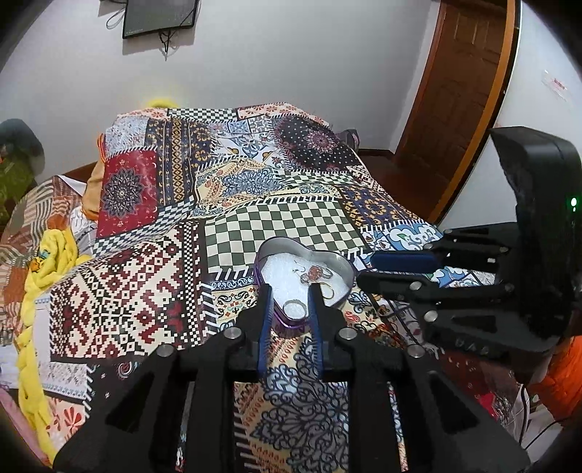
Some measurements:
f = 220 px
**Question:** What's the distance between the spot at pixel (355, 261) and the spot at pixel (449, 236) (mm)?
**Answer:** 141 millimetres

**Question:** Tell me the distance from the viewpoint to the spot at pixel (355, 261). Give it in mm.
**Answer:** 277 millimetres

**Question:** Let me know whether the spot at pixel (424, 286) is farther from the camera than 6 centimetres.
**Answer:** yes

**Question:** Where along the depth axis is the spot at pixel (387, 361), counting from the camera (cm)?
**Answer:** 6 centimetres

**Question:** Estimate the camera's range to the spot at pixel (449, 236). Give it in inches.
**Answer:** 6 inches

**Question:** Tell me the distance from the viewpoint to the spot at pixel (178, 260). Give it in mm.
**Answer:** 231 millimetres

